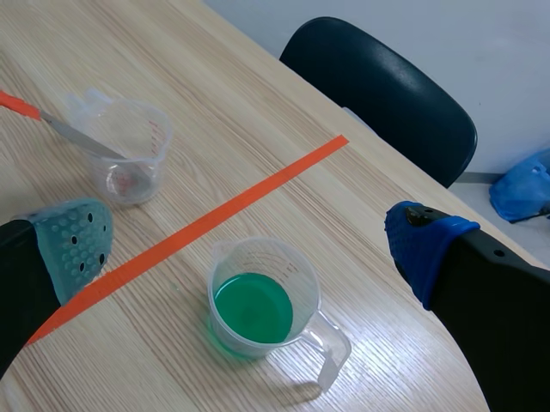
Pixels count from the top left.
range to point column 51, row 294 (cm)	8.7
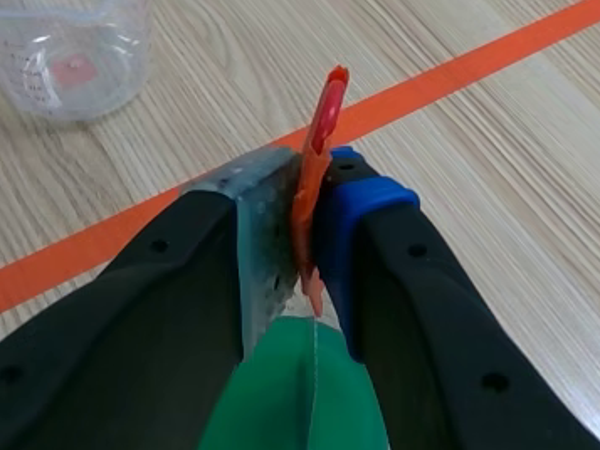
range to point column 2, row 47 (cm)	27.9
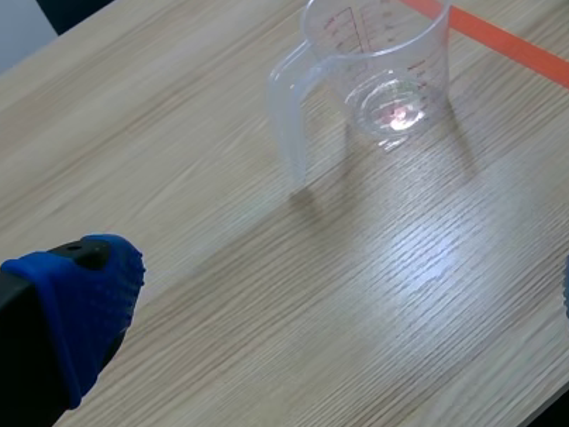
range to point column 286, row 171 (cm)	39.7
